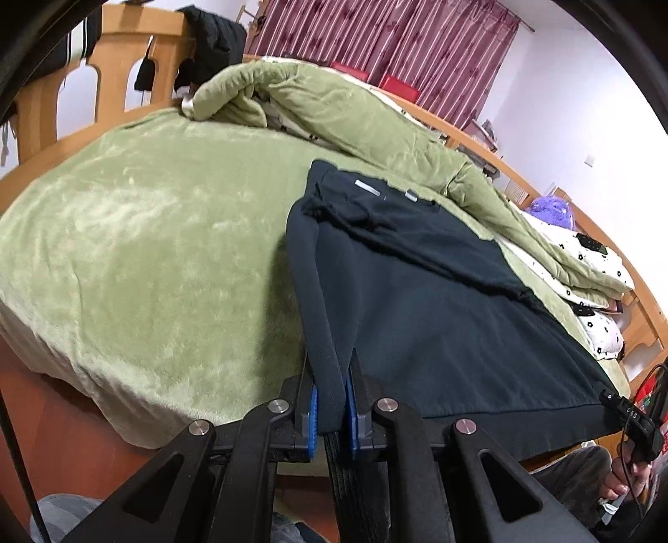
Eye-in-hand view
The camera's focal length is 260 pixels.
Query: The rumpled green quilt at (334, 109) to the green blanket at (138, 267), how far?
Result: 0.720 meters
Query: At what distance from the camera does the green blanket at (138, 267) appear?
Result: 0.203 meters
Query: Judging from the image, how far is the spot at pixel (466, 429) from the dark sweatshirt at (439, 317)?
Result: 0.237 meters
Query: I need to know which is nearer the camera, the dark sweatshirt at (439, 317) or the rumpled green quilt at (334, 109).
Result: the dark sweatshirt
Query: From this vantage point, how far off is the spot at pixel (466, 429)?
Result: 0.065 meters
